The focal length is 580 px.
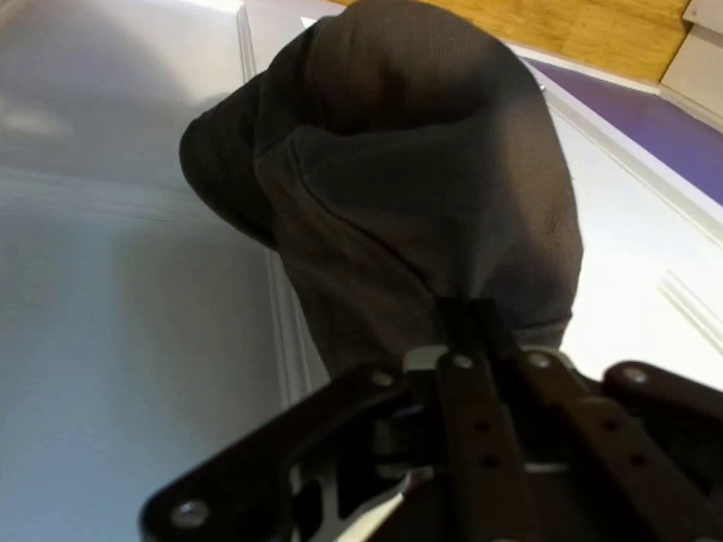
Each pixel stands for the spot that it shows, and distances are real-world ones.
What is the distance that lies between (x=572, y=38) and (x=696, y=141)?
1.408 feet

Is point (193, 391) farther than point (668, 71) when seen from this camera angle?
No

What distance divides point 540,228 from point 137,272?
26.3cm

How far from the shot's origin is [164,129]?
507 millimetres

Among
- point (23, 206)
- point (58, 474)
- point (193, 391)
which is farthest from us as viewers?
point (23, 206)

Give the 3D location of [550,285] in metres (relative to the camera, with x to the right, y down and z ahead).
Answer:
(0.057, 0.004, 0.175)

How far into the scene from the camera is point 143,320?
323mm

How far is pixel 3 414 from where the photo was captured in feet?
0.837

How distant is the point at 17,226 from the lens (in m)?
0.358

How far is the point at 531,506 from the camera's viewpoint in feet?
0.253

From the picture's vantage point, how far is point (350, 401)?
11.2 centimetres

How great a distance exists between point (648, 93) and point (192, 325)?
1.341 metres

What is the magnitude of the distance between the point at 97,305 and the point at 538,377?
27.3 centimetres

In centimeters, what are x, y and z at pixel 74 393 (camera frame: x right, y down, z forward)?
(-13.6, 5.8, 27.3)

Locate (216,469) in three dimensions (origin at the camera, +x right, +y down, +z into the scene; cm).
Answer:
(-2.4, 3.2, 9.4)

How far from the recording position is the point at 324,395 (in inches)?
4.52

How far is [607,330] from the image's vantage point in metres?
0.440

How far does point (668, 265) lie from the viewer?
21.21 inches

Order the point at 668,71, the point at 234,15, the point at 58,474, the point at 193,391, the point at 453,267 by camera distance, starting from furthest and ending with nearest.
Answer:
1. the point at 668,71
2. the point at 234,15
3. the point at 193,391
4. the point at 58,474
5. the point at 453,267

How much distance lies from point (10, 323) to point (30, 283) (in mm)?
34

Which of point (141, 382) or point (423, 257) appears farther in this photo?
point (141, 382)

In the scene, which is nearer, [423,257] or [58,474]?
[423,257]

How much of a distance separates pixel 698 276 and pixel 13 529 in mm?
554
